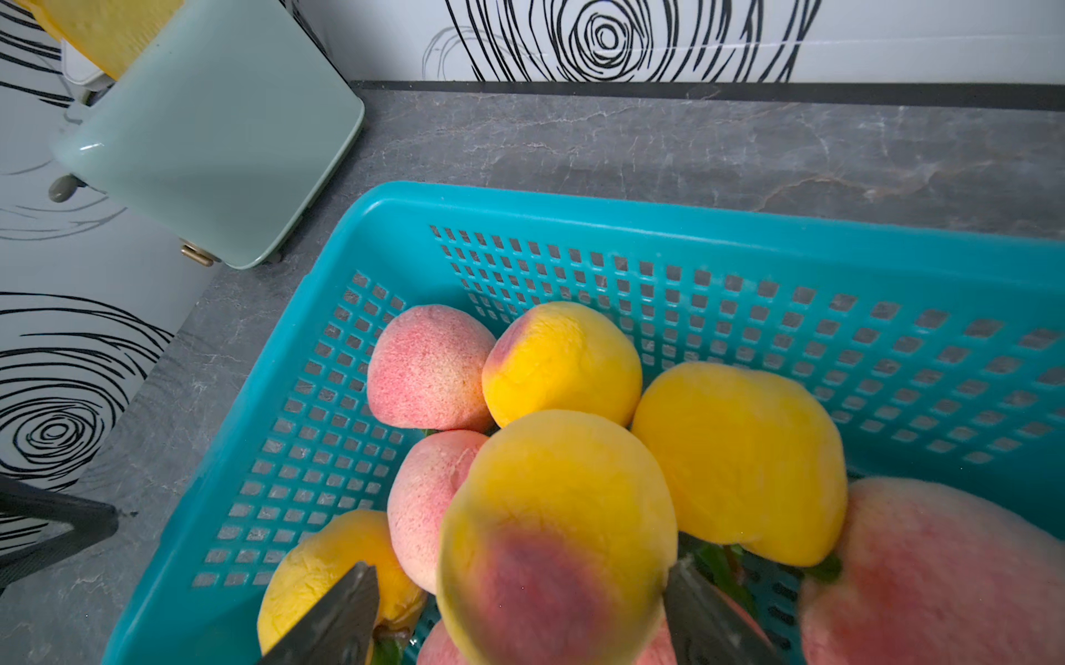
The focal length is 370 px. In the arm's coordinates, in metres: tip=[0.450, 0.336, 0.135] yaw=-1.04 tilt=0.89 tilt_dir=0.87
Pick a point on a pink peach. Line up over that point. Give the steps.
Pink peach: pixel (434, 347)
Spot straight below the gripper: (524, 543)
Error right in the picture ≈ -0.072 m
Error up in the picture ≈ 0.075 m
Picture right, in the arm's axes = (cos(yaw), sin(yaw)) = (cos(-1.04), sin(-1.04)) = (0.506, -0.862)
Picture up, in the arm's axes = (-sin(yaw), cos(yaw)) = (0.862, 0.506)
Move = error right × picture right + error up × picture up = -0.072 × (0.506, -0.862) + 0.075 × (0.862, 0.506) = (0.028, 0.100) m
Goal = tip + move = (0.450, 0.336) + (0.028, 0.100) = (0.478, 0.436) m
Distance to move = √(0.028² + 0.100²) = 0.104 m
Lined up before moving (within 0.02 m)? 0.104 ≥ 0.02, so no
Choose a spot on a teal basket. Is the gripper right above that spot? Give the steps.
Teal basket: pixel (915, 324)
Spot straight below the gripper: (524, 543)
Error right in the picture ≈ 0.111 m
Error up in the picture ≈ 0.057 m
Picture right, in the arm's axes = (cos(yaw), sin(yaw)) = (cos(-1.04), sin(-1.04)) = (0.506, -0.862)
Picture up, in the arm's axes = (-sin(yaw), cos(yaw)) = (0.862, 0.506)
Move = error right × picture right + error up × picture up = 0.111 × (0.506, -0.862) + 0.057 × (0.862, 0.506) = (0.105, -0.067) m
Goal = tip + move = (0.450, 0.336) + (0.105, -0.067) = (0.555, 0.269) m
Distance to move = √(0.105² + (-0.067)²) = 0.125 m
Lined up (within 0.02 m)? 0.125 ≥ 0.02, so no
